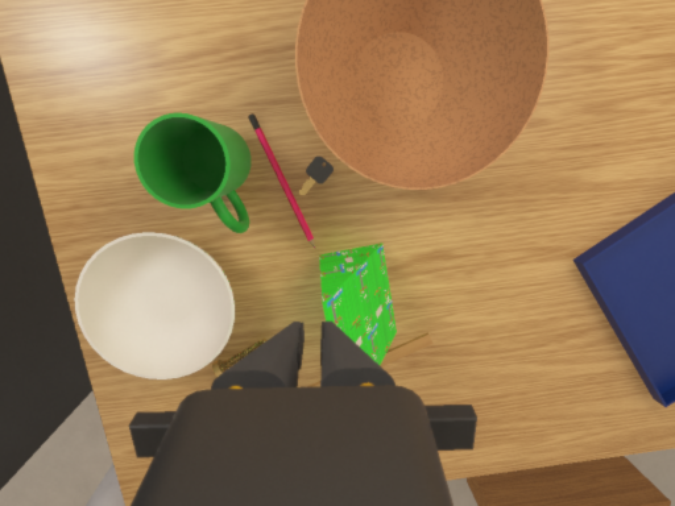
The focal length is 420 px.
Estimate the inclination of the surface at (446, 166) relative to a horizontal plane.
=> 69 deg
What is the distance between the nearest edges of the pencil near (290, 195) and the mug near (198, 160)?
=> 0.013m
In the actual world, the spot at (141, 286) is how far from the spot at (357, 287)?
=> 0.235m
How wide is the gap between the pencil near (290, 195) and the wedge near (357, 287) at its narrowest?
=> 0.009m
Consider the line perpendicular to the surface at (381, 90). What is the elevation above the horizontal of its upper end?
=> 90 deg
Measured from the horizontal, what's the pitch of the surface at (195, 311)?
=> 3 deg
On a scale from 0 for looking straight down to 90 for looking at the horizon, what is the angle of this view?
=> 14 deg
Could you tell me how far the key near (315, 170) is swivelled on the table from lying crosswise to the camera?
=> 50 deg
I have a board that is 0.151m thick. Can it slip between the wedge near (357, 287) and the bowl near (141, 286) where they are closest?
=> no
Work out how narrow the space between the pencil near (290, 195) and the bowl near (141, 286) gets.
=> 0.090m
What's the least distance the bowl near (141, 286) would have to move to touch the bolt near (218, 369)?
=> 0.023m
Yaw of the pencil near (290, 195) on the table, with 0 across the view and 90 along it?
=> 66 deg
